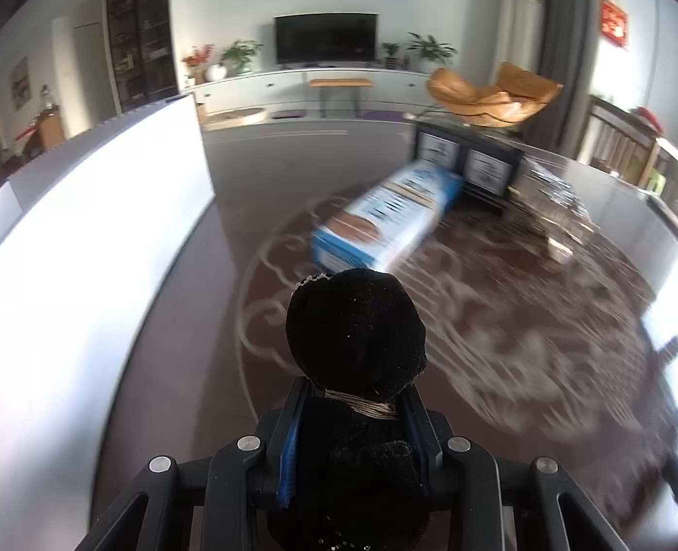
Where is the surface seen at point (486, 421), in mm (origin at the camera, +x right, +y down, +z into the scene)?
(62, 60, 105)

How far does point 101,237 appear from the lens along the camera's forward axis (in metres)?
0.110

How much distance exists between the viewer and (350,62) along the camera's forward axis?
2122 millimetres

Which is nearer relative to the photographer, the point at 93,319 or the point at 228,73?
the point at 93,319

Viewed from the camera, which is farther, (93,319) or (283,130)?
(283,130)

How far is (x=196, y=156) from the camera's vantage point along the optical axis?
20.0cm

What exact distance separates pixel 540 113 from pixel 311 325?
2.644 meters

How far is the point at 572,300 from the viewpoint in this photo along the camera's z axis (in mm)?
155

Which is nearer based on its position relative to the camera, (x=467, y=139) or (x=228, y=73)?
(x=467, y=139)

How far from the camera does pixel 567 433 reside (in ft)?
0.312

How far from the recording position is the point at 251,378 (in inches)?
4.80

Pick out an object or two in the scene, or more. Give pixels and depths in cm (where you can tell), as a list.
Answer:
- dark round table [187,363]: 12.7 cm
- white panel [65,245]
- black fuzzy hair tie [358,338]

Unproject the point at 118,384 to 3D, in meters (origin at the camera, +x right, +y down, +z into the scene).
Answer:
(-0.113, 0.051, 0.116)

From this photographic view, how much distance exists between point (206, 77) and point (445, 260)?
2976 millimetres

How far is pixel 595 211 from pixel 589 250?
0.117 m

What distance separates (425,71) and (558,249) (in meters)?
2.631

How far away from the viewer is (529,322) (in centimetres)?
14.3

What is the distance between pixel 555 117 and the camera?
1622 mm
